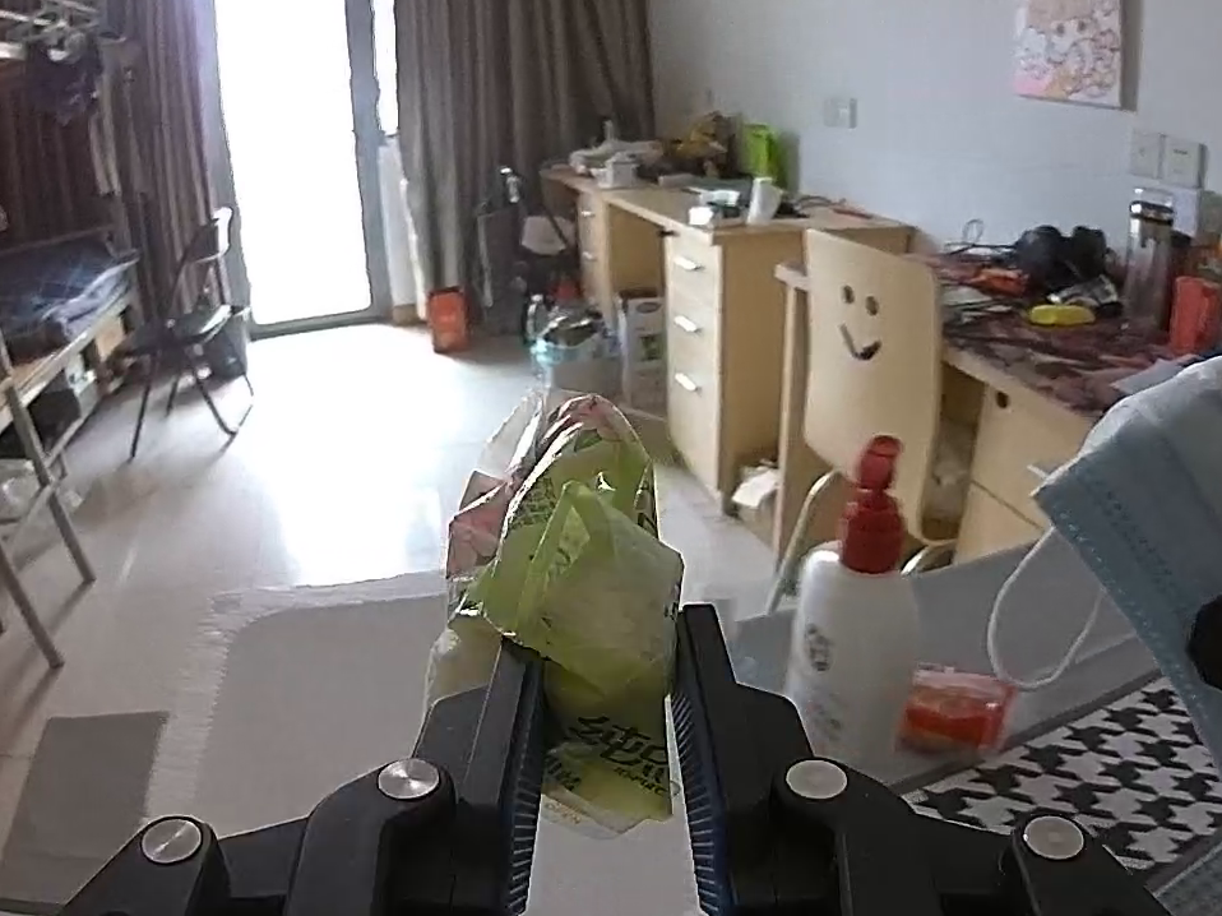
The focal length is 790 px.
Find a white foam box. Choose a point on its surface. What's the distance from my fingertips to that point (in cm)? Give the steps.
Where the fingertips would meet: at (607, 631), depth ≈ 13.1 cm
White foam box: at (640, 313), depth ≈ 256.7 cm
Ahead = object depth − fingertip depth = 256.7 − 13.1 = 243.6 cm
Right of the fingertips ≈ 10.6 cm
Down from the fingertips ≈ -40.8 cm
Distance = √(ahead² + right² + down²) = √(243.6² + 10.6² + (-40.8)²) = 247.2 cm
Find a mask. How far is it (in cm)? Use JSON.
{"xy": [1179, 503], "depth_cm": 11.6}
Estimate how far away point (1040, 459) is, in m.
0.891
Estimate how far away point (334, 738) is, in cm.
26.4
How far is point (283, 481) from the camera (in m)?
2.301
